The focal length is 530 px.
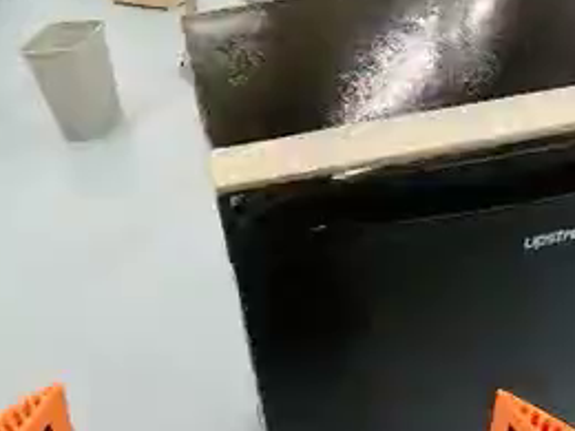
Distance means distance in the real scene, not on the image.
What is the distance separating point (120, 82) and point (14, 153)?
2.450ft

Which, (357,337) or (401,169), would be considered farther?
(357,337)

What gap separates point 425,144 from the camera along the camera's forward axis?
364mm

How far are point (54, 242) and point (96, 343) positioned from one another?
0.53 meters

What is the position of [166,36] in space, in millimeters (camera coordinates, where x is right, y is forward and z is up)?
(-723, 3348, 1059)

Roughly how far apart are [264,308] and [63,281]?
1.36 metres

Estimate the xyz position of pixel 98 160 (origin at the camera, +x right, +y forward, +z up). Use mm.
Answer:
(-750, 2148, 210)

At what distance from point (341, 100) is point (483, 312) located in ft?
0.66

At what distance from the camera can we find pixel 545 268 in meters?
0.40

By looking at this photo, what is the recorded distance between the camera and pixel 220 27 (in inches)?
23.63

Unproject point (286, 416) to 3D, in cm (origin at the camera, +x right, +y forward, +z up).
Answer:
(0.0, 44.5, -17.8)

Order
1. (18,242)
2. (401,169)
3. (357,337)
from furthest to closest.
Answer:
(18,242)
(357,337)
(401,169)

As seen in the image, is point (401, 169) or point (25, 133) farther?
point (25, 133)

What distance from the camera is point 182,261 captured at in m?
1.59

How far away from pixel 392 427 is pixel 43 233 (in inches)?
62.39

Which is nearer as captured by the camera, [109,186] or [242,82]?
[242,82]

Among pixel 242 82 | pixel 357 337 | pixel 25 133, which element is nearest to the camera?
pixel 357 337

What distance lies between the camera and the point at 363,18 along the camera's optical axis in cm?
58.6

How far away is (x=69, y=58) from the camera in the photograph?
6.826ft

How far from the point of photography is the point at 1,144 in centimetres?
233.5

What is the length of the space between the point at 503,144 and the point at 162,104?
7.650 ft

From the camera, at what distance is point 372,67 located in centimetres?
47.9

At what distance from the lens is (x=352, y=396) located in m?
0.44
